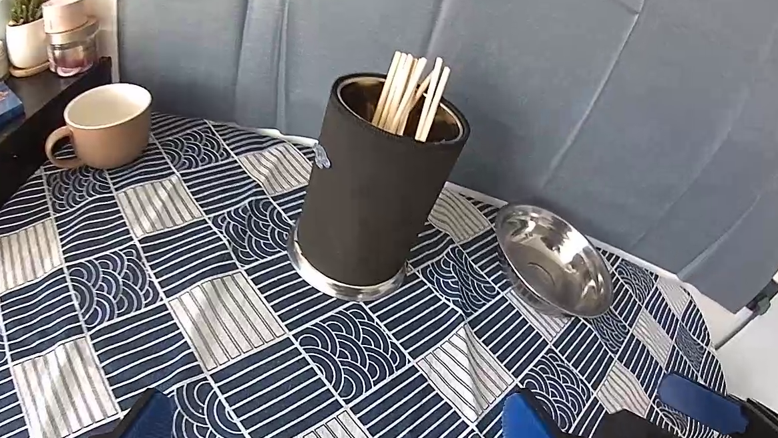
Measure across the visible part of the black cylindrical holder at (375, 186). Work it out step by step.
Physical size: about 9.7 cm
Opposite edges: (312, 169), (429, 212)
Apparent size = sqrt((429 - 312)^2 + (212 - 169)^2) = 125 px
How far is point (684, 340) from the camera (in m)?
0.45
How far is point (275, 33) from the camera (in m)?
0.39
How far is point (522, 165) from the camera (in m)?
0.46
